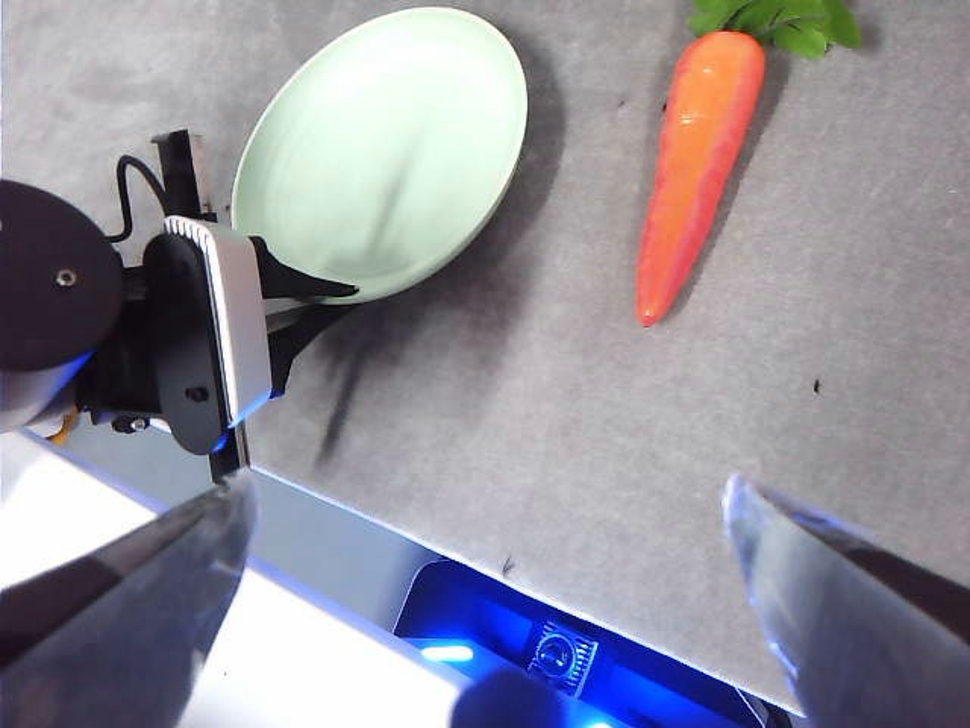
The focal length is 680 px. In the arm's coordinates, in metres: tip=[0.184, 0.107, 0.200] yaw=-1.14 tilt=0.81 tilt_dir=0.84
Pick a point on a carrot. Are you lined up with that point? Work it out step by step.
Carrot: pixel (696, 169)
Spot straight below the gripper: (658, 564)
Offset right in the image ≈ 0.036 m
Offset up in the image ≈ 0.171 m
Image right, in the arm's axes = (cos(yaw), sin(yaw)) = (cos(-1.14), sin(-1.14)) = (0.418, -0.909)
Image up, in the arm's axes = (-sin(yaw), cos(yaw)) = (0.909, 0.418)
Move = offset right × image right + offset up × image up = 0.036 × (0.418, -0.909) + 0.171 × (0.909, 0.418) = (0.170, 0.039) m
Target = tip + move = (0.184, 0.107) + (0.170, 0.039) = (0.354, 0.146) m
Distance to move = √(0.170² + 0.039²) = 0.174 m
Lined up (within 0.02 m)? 0.174 ≥ 0.02, so no
